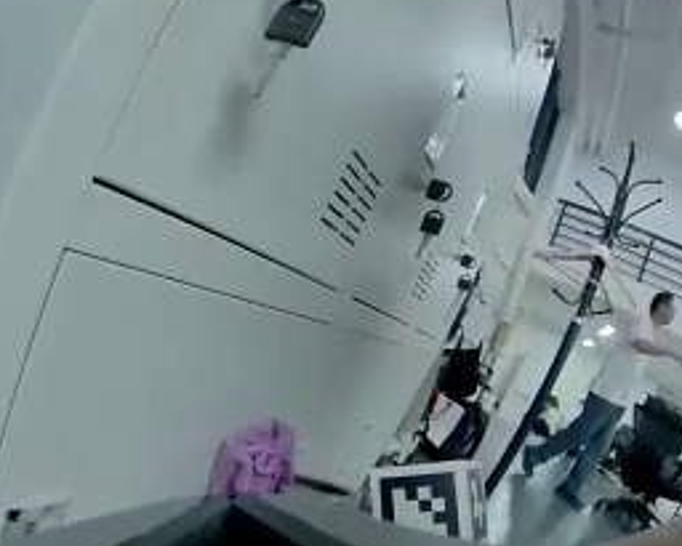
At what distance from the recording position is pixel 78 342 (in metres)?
0.16

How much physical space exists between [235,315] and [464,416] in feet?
8.09

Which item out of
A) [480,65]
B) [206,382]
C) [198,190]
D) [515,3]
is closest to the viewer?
[198,190]

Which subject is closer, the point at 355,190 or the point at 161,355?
the point at 161,355

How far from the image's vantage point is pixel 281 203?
25.0cm

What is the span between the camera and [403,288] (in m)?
0.53

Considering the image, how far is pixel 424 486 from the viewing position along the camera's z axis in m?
0.26

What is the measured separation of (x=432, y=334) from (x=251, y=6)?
71.6cm

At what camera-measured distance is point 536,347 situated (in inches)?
280.73

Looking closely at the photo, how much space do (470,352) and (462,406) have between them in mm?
333

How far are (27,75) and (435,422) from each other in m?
2.51

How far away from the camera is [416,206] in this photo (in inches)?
18.17

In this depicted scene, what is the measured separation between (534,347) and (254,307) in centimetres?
780.0

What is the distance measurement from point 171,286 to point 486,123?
0.55m

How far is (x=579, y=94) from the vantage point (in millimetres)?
5572

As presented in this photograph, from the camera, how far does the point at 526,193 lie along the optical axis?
6.189ft

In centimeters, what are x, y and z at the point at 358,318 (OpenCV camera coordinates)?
(1.9, 4.8, 43.6)

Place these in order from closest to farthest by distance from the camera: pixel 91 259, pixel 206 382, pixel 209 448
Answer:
1. pixel 91 259
2. pixel 206 382
3. pixel 209 448

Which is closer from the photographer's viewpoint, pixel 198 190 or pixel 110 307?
pixel 110 307

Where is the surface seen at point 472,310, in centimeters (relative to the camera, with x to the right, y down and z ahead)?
(52.8, 14.4, 163.7)

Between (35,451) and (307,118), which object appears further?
(307,118)

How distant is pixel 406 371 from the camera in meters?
0.76

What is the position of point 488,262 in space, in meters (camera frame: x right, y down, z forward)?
(0.609, -0.046, 1.690)
